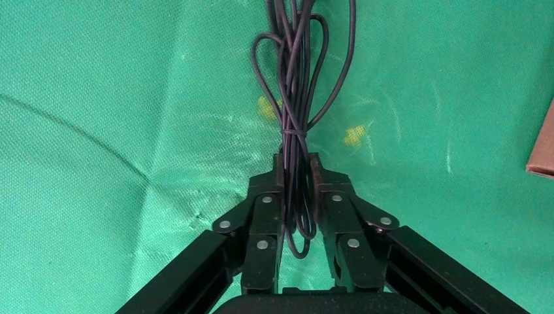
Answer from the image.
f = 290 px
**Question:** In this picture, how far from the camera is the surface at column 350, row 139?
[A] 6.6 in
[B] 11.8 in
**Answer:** A

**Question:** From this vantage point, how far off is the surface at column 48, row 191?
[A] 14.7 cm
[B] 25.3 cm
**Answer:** A

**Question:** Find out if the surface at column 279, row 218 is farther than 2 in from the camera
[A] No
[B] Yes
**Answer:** B

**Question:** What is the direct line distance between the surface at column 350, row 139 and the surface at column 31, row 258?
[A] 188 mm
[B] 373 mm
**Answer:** A

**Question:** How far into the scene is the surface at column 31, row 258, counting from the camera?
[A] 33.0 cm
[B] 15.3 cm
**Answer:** B

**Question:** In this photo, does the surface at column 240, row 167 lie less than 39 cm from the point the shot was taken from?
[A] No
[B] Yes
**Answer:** B

